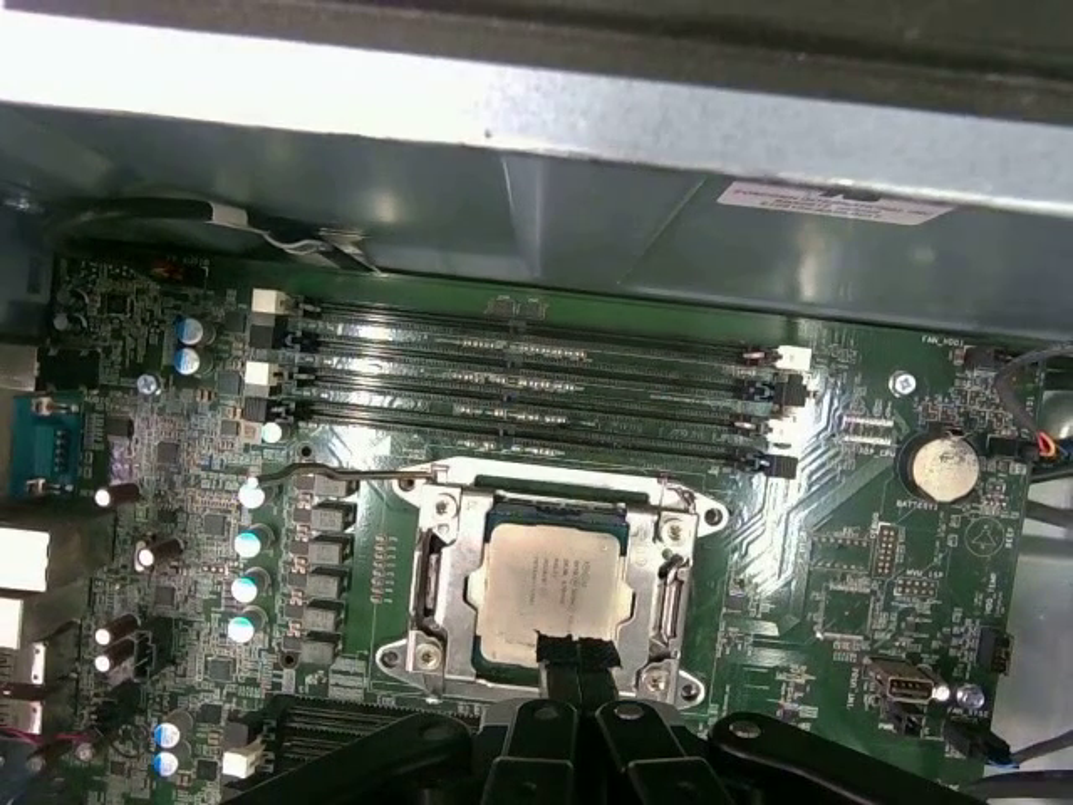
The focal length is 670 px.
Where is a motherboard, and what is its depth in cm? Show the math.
Position in the image: (773, 503)
Edge pixels: (114, 526), (1020, 526)
Apparent size = 1020 - 114 = 906 px
Actual size ~ 28.5 cm
Distance = focal length * actual size / apparent size = 670 * 28.5 / 906 = 21.1 cm
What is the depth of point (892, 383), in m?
0.203
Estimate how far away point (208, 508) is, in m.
0.208
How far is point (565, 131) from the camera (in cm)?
5.2
